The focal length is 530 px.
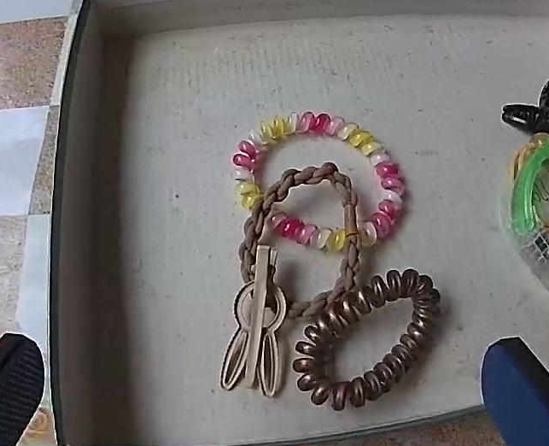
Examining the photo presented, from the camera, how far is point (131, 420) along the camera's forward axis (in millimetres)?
185

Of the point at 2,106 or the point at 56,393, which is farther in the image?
the point at 2,106

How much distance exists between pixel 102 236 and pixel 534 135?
0.674 feet

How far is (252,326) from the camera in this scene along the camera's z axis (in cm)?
19.6

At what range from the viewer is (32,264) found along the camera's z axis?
0.212m

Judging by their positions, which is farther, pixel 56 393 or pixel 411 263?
pixel 411 263

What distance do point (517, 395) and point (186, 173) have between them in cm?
17.1

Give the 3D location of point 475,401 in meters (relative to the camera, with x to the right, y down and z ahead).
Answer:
(0.079, 0.071, 0.189)

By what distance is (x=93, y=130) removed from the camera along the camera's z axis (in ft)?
0.769

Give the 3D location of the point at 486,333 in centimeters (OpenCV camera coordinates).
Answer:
(8.6, 4.6, 20.0)

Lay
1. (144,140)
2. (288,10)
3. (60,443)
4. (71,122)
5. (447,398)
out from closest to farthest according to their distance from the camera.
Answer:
(60,443), (447,398), (71,122), (144,140), (288,10)

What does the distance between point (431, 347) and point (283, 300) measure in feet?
0.203

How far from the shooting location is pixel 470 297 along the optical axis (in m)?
0.206

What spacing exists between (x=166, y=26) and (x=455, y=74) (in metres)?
0.155

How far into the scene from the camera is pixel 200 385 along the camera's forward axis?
0.192 m

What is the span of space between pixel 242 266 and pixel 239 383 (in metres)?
0.045

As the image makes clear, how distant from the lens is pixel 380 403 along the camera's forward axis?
189mm

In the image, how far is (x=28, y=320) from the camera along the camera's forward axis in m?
0.202

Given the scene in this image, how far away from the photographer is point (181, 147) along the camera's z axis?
9.19 inches

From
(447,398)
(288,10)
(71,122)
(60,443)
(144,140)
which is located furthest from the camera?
(288,10)

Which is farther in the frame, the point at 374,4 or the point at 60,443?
the point at 374,4

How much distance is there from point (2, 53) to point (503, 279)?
284mm

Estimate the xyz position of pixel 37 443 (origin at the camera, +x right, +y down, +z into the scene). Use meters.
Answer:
(-0.092, 0.088, 0.181)
